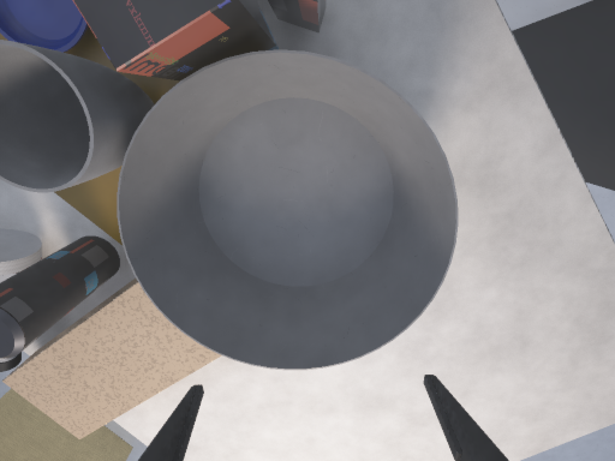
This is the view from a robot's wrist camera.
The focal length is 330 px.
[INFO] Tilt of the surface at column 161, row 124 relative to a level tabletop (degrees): 80
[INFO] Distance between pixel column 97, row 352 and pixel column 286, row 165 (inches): 11.2
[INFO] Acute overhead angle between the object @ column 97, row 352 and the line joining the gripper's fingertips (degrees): 34
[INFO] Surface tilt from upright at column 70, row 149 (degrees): 8
